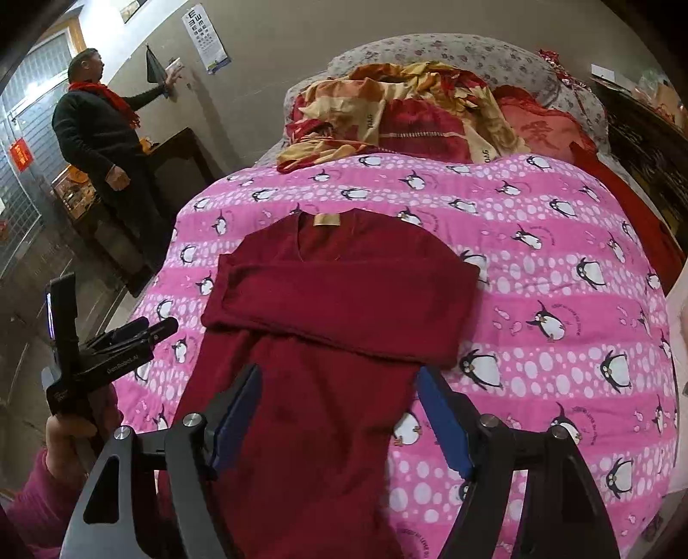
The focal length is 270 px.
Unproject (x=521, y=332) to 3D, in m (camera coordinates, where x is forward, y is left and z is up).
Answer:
(0.271, -0.227, -0.045)

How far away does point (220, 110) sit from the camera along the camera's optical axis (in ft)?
4.092

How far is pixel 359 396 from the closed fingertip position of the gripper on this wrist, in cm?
16.2

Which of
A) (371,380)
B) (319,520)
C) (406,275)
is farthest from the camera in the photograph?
(406,275)

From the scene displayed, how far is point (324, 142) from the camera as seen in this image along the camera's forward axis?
0.593 metres

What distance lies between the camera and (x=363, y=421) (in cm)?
25.4

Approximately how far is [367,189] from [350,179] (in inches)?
2.18

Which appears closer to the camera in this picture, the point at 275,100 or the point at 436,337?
the point at 436,337

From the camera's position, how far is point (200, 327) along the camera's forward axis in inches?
16.64

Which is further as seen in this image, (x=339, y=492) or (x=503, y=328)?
(x=503, y=328)

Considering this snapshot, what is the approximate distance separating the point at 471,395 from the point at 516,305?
0.463 ft

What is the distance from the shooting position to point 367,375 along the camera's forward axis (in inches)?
11.19

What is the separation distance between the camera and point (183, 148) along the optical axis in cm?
140.5

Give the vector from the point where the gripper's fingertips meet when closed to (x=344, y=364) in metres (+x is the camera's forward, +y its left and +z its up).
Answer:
(0.170, -0.004, -0.042)

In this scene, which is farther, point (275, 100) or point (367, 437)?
point (275, 100)

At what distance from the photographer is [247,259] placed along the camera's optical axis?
45.5 cm

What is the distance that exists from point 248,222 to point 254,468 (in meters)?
0.421

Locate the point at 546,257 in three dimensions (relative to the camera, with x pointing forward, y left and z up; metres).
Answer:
(0.287, -0.293, 0.056)

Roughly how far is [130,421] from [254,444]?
0.922ft

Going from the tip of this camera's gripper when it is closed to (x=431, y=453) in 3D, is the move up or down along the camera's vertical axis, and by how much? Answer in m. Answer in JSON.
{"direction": "down", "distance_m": 0.116}

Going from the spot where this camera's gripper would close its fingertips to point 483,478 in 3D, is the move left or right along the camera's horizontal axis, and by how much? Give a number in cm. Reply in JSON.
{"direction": "right", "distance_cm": 3.7}

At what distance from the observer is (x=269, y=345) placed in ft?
1.147

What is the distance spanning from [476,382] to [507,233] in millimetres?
232

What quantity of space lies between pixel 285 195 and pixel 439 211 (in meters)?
0.288

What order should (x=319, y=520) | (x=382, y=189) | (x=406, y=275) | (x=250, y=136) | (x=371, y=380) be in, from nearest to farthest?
(x=319, y=520)
(x=371, y=380)
(x=406, y=275)
(x=382, y=189)
(x=250, y=136)

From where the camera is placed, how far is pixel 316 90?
2.132ft

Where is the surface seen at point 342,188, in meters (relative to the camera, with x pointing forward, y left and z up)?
(0.468, -0.007, 0.204)
